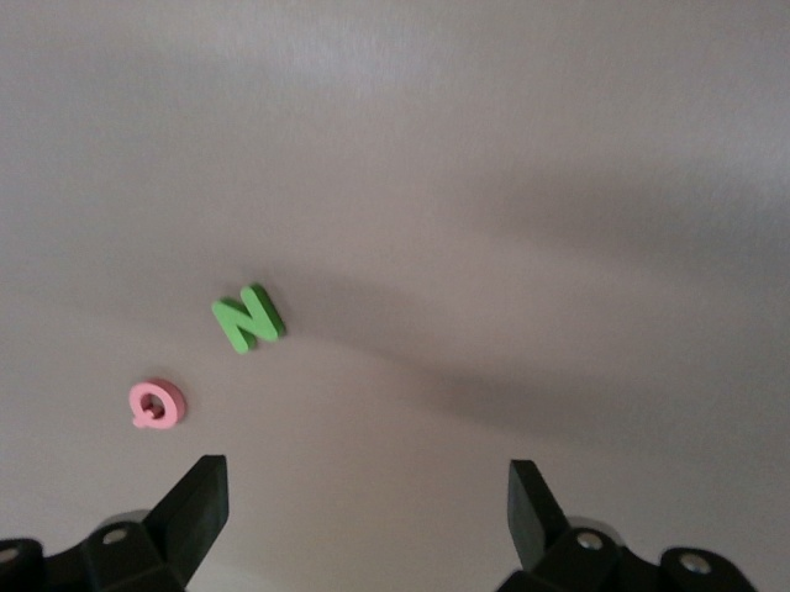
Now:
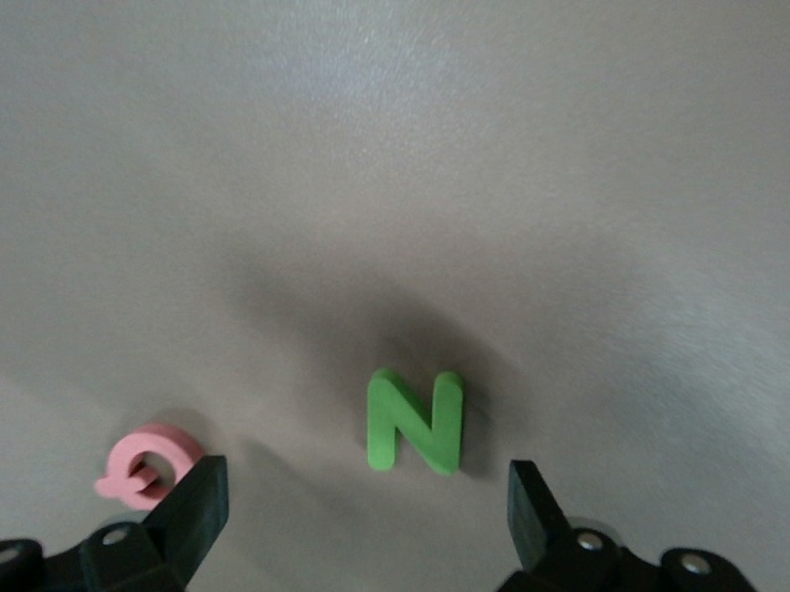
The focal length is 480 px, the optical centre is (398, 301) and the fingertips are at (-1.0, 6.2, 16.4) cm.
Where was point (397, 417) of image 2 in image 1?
[233, 319]
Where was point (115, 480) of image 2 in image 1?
[138, 415]
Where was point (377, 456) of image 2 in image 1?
[238, 346]
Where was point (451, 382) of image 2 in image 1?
[246, 287]
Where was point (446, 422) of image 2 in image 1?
[257, 310]
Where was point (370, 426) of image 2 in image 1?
[225, 330]
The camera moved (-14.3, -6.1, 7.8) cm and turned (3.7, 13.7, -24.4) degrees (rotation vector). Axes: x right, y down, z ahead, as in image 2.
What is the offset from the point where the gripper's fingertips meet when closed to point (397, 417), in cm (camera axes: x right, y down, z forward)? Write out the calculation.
Match in image 1: (233, 319)
Lens distortion: small
Without the rotation = (233, 319) rotated by (-3.7, -13.7, 24.4) degrees = (96, 249)
Parallax in x = 96 - 397 = -301 px
Pixels from centre = 96 - 398 = -302 px
Depth = (focal length * move right - pixels from centre * move ahead) / parallax = (480 * (-14.3) - (-302) * 7.8) / (-301) = (-6864 - (-2355.6)) / (-301) = -4508.4 / (-301) = 15.0 cm
Right of the camera = (x - centre x) * depth / focal length = (397 - 398) * 15.0 / 480 = 0.0 cm
Down from the camera = (y - centre y) * depth / focal length = (417 - 301) * 15.0 / 480 = 3.6 cm
Offset = (right, down, depth) - fingertips = (0.0, 3.6, 15.0) - (-1.0, 6.2, 16.4) = (1.0, -2.6, -1.4) cm
Would closing now pinch that exact spot? no
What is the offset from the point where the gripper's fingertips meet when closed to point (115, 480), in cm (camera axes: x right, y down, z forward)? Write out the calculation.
Match in image 1: (138, 415)
Lens distortion: small
Without the rotation = (138, 415) rotated by (-3.7, -13.7, 24.4) degrees = (-76, 302)
Parallax in x = -76 - 115 = -191 px
Pixels from centre = -76 - 398 = -474 px
Depth = (focal length * move right - pixels from centre * move ahead) / parallax = (480 * (-14.3) - (-474) * 7.8) / (-191) = (-6864 - (-3697.2)) / (-191) = -3166.8 / (-191) = 16.6 cm
Right of the camera: about -10.0 cm
Down from the camera: about 6.2 cm
Offset = (right, down, depth) - fingertips = (-10.0, 6.2, 16.6) - (-1.0, 6.2, 16.4) = (-9.0, 0.0, 0.2) cm
Would closing now pinch that exact spot? no
